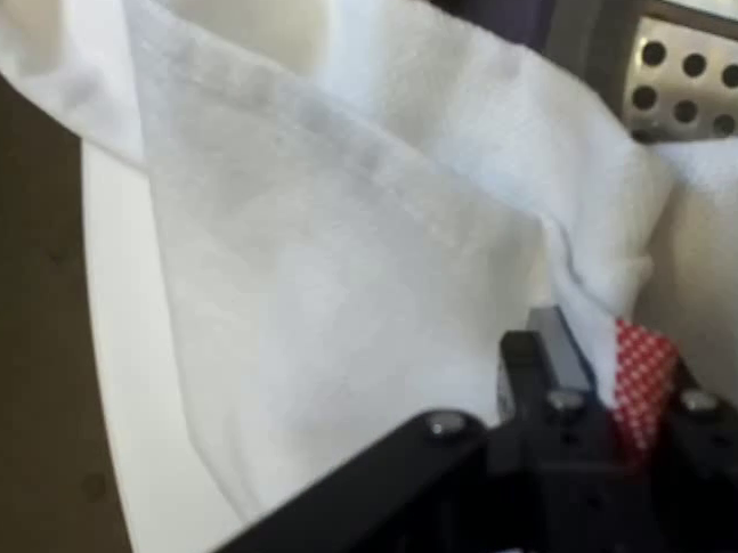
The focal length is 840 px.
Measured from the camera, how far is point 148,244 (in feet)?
0.860

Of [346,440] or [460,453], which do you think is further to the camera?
[346,440]

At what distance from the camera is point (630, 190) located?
0.158 m

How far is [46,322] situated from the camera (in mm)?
1168

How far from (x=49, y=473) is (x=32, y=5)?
1070 mm

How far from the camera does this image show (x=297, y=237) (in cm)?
18.0

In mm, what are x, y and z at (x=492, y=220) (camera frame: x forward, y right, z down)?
(170, 25, -11)

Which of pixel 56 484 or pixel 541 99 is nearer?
pixel 541 99

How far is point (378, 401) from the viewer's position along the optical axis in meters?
0.176

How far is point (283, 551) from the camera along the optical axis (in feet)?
0.311

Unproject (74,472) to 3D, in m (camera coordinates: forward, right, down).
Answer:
(1.193, -0.407, 0.273)

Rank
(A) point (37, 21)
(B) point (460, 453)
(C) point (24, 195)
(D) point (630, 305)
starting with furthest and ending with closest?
(C) point (24, 195)
(A) point (37, 21)
(D) point (630, 305)
(B) point (460, 453)

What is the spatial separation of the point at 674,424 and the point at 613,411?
0.034 ft

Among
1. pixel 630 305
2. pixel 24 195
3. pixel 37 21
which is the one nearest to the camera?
pixel 630 305

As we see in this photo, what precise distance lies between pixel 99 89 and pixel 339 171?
10.5 centimetres

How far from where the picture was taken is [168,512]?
271 mm

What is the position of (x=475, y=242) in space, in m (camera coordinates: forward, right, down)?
(0.170, 0.022, -0.007)

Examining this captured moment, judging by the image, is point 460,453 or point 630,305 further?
point 630,305

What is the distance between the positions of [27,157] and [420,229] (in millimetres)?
1087

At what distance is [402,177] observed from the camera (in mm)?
172

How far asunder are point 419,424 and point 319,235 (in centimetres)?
6.8

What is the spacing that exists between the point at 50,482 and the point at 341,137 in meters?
1.158

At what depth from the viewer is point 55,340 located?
46.09 inches
